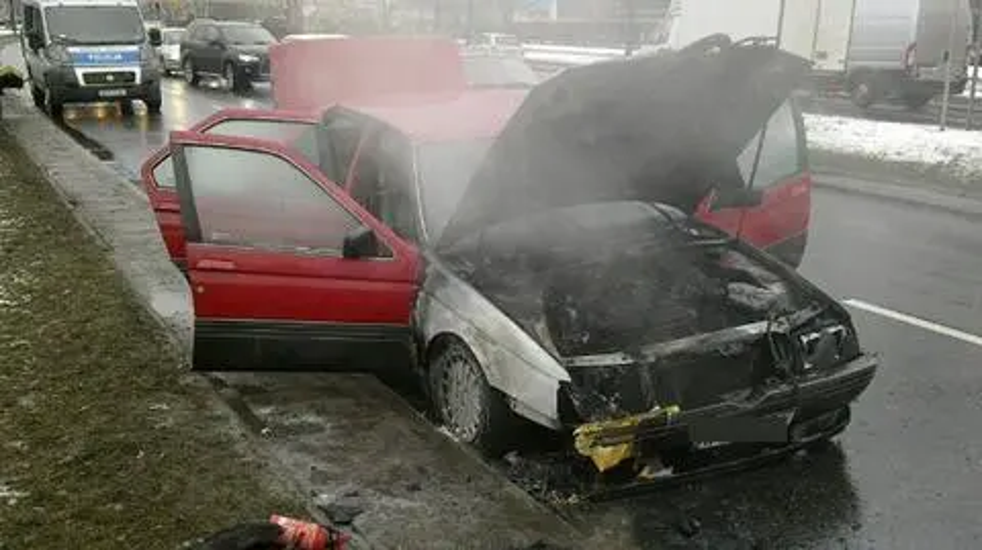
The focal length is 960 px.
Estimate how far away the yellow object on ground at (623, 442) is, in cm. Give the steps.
Endpoints: (572, 436), (681, 413)
Physical size: about 40.0 cm
Size in the image = sqrt((681 - 572)^2 + (436 - 413)^2) = 111 px
Depth = focal length * physical size / size in the image = 960 * 40.0 / 111 = 345.9 cm
